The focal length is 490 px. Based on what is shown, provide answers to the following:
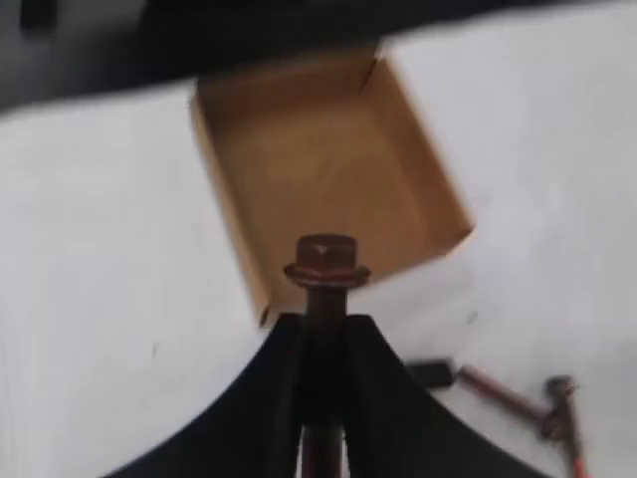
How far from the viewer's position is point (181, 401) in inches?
11.33

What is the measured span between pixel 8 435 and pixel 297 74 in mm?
295

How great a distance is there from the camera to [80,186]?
32.5 centimetres

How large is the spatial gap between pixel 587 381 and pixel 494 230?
11.9cm

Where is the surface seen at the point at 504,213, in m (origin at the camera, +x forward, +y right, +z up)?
(0.380, 0.142, 0.003)

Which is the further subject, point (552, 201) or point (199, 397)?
point (552, 201)

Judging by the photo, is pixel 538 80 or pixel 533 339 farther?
pixel 538 80

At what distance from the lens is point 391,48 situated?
419 millimetres

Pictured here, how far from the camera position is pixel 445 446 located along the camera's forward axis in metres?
0.066

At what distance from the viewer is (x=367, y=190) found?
0.365 m

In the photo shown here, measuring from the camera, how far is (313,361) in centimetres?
10.9

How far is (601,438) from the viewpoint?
0.324m

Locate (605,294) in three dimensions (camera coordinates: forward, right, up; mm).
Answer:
(368, 212, -57)

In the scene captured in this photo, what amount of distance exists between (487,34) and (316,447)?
1.394 feet

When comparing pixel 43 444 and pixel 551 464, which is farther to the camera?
pixel 551 464

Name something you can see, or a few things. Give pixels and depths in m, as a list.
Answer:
- bolt (325, 270): 0.112 m

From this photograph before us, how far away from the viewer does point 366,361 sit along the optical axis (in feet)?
0.300

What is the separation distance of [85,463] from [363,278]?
0.776 ft
